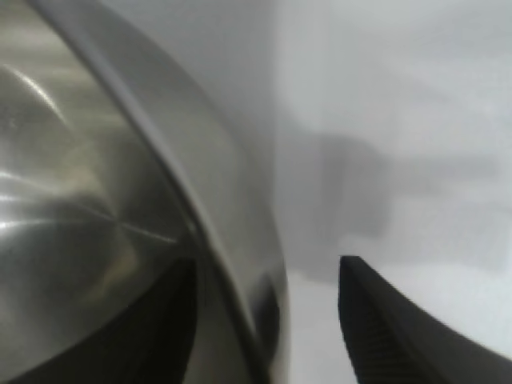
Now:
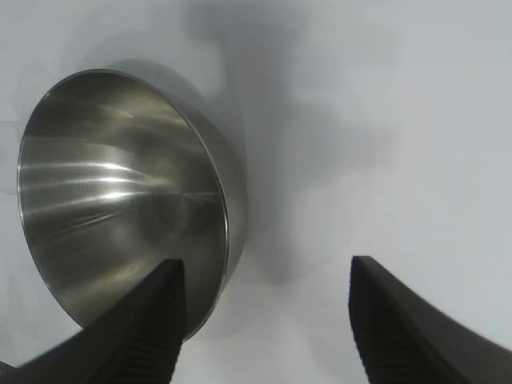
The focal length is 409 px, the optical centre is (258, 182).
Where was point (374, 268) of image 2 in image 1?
on the gripper
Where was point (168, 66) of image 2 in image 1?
out of view
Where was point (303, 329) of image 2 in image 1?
out of view
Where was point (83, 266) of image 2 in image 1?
out of view
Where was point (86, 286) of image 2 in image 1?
out of view
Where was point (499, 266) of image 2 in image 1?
out of view
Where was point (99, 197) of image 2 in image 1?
out of view
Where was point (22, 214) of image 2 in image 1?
out of view
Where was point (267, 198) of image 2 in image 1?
hidden
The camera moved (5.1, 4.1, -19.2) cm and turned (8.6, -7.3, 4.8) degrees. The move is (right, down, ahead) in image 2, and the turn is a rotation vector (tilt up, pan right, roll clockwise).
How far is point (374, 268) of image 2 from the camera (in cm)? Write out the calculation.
In image 1: it moves with the camera, so can't triangulate
Depth ~ 10.8 cm
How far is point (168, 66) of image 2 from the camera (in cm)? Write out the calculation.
In image 1: out of view, so can't triangulate
Depth ~ 36.3 cm
